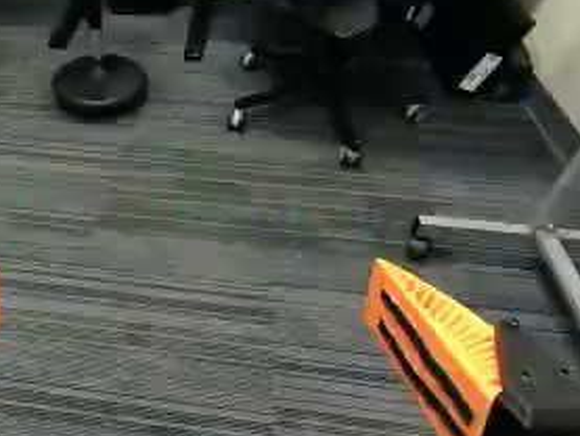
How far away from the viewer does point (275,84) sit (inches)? 71.3 inches from the camera.
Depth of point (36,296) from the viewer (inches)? 42.2 inches from the camera.
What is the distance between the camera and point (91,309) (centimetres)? Estimated at 108.3 centimetres.
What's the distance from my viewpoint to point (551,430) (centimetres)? 13.3 centimetres.
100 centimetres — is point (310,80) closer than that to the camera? No
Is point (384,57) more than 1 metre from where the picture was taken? Yes
